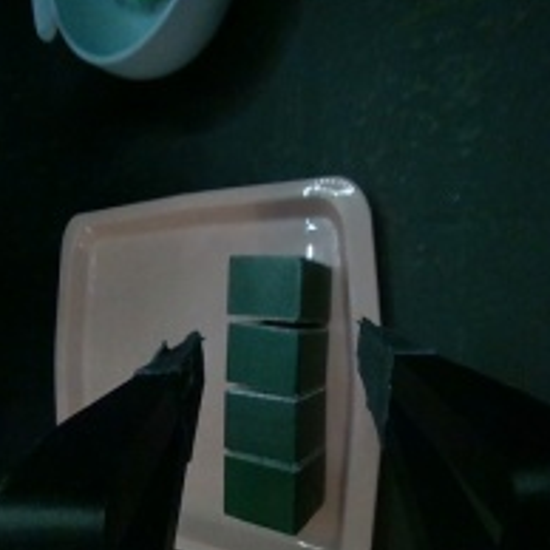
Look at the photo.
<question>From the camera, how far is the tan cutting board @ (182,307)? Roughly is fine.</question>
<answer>10 in</answer>
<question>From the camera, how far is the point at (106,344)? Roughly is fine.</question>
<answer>11 in</answer>
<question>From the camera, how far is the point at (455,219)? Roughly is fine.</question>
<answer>8 in</answer>
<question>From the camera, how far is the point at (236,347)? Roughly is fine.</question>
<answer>8 in</answer>
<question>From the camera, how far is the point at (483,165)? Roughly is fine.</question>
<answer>7 in</answer>
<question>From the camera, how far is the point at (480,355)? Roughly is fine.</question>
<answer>7 in</answer>
